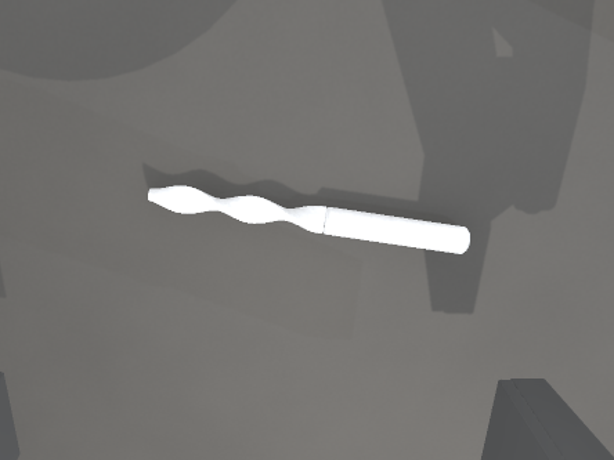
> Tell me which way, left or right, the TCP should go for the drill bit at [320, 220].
right
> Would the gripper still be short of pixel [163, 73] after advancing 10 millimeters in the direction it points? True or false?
true
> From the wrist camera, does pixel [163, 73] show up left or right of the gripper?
left
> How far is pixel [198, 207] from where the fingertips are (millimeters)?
44 millimeters
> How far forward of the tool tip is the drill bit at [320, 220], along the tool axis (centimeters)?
2.0 centimeters
